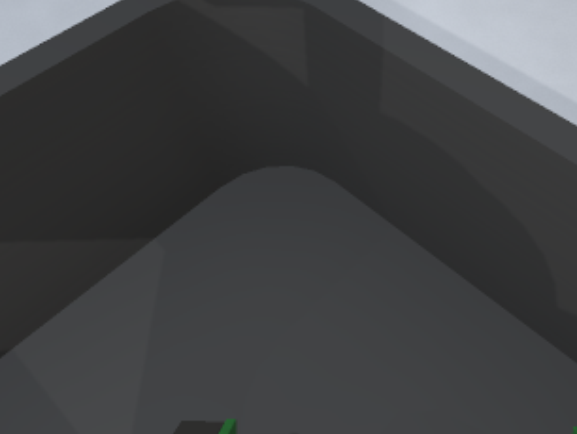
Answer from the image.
Which of the bin at 338,327 and the spot at 576,93 is at the front, depth-wise?
bin at 338,327

What depth does the camera see the spot at 236,393 at? Measure in cm. Number only.
14.9

Is the spot at 347,176 more distant from the camera than 12 cm? True or false?
True

Tell me the distance from the viewpoint to the spot at 251,212. Measure in cm. Number only.
17.6

Say the depth of the spot at 281,238. Measure in cm. Number only.
17.0

From where this photo was taken, how far away is the spot at 519,53? Measure in cm. Number only.
20.0

Depth of the spot at 366,61 from the viewer? Measure in cm. Number only.
12.3

